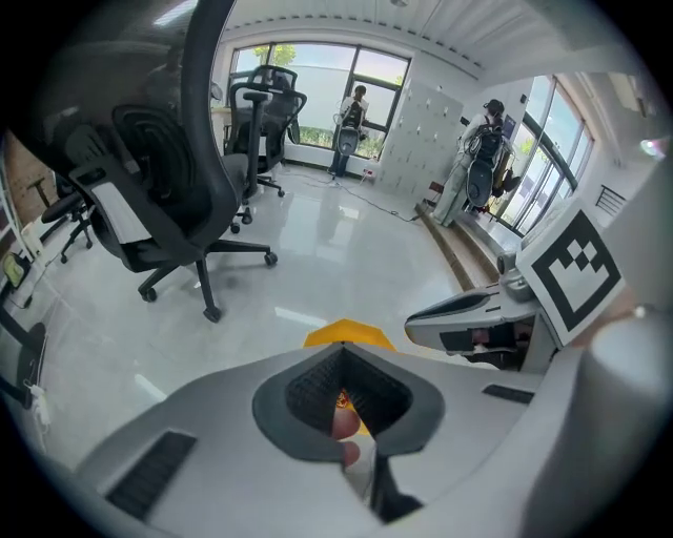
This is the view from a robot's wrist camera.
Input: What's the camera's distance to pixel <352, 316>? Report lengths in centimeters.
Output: I'd say 69.3 centimeters.
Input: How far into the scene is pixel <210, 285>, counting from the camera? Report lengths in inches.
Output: Depth: 24.1 inches.
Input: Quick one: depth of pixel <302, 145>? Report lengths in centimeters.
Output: Roughly 256.3 centimeters.
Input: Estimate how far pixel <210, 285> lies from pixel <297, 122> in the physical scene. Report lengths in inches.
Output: About 103.0 inches apart.
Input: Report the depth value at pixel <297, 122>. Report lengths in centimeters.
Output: Maybe 187.8 centimeters.
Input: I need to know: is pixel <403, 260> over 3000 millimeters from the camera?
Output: nope
